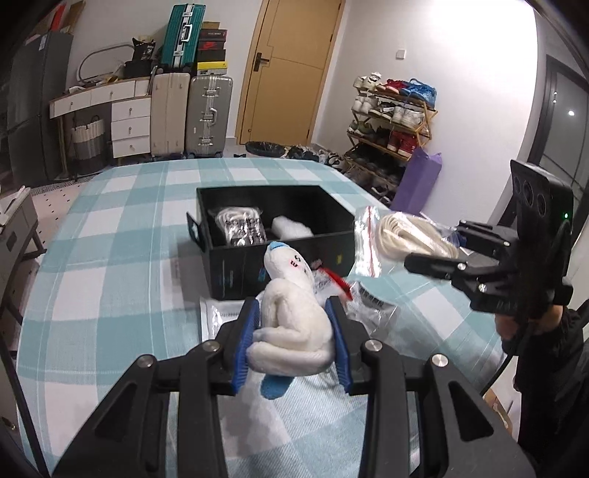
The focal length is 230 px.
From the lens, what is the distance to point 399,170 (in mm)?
1483

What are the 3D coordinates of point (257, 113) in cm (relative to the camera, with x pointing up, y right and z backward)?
(140.0, -37.8, -209.7)

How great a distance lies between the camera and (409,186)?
1.299 m

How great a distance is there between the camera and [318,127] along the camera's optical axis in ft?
8.146

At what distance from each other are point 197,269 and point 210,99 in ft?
5.633

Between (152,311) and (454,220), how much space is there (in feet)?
5.471

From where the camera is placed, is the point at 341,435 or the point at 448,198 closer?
the point at 341,435

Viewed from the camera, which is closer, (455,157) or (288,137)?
(455,157)

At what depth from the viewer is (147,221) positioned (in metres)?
0.292

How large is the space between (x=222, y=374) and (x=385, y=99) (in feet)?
6.395

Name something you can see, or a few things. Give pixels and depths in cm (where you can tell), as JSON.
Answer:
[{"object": "white plush toy", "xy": [291, 313], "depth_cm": 9.6}, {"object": "black-and-white packet", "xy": [241, 228], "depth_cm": 25.9}, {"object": "checked table", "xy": [110, 287], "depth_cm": 18.8}, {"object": "white wad", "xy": [293, 230], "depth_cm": 30.5}, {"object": "black box", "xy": [236, 265], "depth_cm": 19.1}, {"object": "bagged rope coil", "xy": [409, 235]}]

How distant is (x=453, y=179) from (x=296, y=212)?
1.451 meters

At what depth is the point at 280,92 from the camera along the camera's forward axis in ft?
6.650

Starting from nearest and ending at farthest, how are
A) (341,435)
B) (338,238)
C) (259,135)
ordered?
(341,435)
(338,238)
(259,135)

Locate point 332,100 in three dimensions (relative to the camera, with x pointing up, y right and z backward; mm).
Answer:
(1640, 450, -2173)

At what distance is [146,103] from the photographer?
3.925ft

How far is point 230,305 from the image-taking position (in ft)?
0.646

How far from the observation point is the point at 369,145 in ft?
5.778
